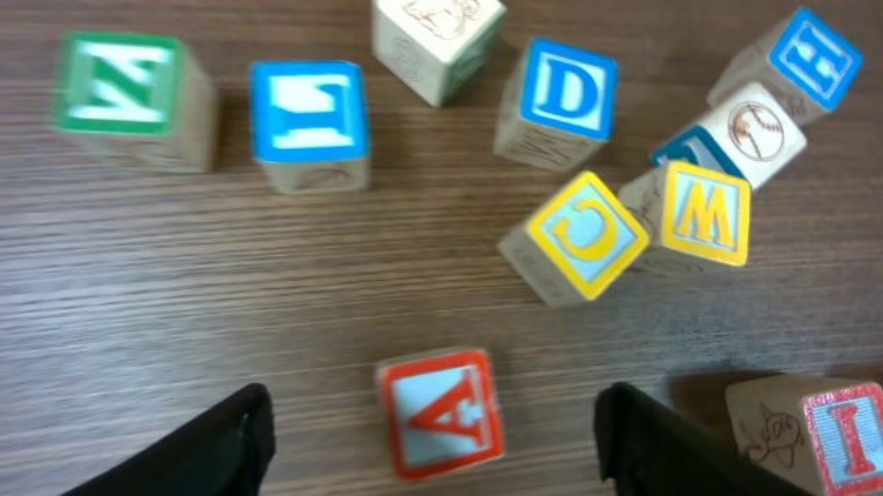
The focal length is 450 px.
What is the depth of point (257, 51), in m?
0.165
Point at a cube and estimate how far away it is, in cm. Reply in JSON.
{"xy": [442, 411], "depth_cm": 12.0}
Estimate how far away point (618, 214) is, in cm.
13.5
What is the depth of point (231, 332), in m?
0.145
